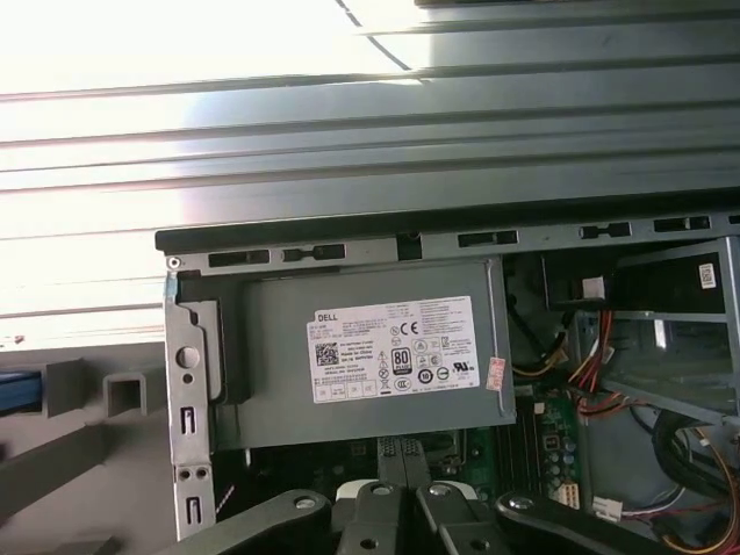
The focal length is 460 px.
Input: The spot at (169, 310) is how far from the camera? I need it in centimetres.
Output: Roughly 19.7 centimetres from the viewpoint.
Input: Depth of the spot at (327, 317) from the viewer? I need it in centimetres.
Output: Approximately 21.3 centimetres.
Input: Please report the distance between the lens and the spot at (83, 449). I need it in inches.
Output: 13.0 inches from the camera.
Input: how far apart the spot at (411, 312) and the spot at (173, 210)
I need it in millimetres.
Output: That's roughly 252 millimetres.
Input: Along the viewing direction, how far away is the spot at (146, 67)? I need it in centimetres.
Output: I'd estimate 38.3 centimetres.
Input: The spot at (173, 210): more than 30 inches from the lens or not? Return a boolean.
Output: false
